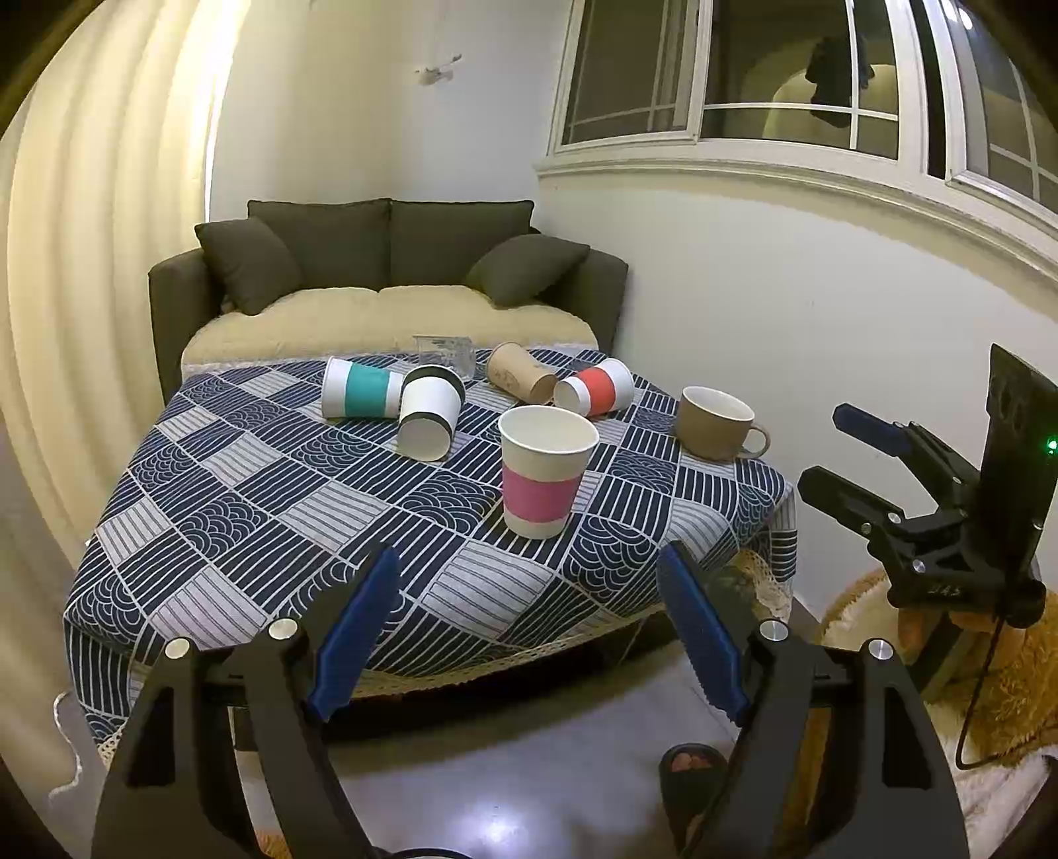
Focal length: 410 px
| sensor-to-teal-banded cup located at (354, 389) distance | 0.43 metres. |
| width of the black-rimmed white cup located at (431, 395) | 0.06 metres. |
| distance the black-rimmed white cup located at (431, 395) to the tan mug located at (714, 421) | 0.33 metres. |
